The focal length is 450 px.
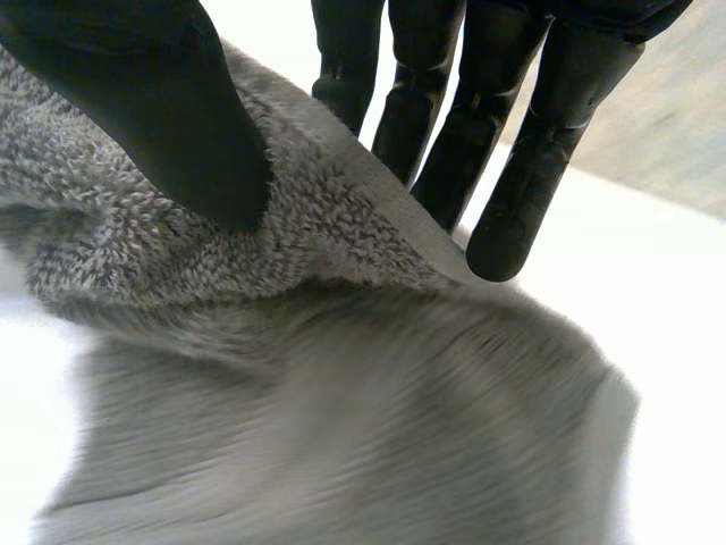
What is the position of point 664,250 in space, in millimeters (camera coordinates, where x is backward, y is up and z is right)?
(-466, 19, 321)

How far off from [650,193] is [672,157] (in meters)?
0.051

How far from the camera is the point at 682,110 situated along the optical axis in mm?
544

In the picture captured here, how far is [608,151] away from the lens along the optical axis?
63.1cm

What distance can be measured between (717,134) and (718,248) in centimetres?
14.4

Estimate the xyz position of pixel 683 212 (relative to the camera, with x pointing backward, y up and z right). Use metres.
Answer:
(-0.553, 0.070, 0.405)

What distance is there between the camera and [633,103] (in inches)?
23.40

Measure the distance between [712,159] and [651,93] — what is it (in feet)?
0.383

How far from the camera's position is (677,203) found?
1.840ft

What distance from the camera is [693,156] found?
0.540 meters

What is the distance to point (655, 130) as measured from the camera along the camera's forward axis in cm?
57.4

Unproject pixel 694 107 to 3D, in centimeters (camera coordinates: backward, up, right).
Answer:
(-53.3, 19.4, 40.4)

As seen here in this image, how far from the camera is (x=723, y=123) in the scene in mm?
510

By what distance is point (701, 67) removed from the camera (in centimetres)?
52.2

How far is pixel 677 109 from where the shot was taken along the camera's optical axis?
54.9 centimetres
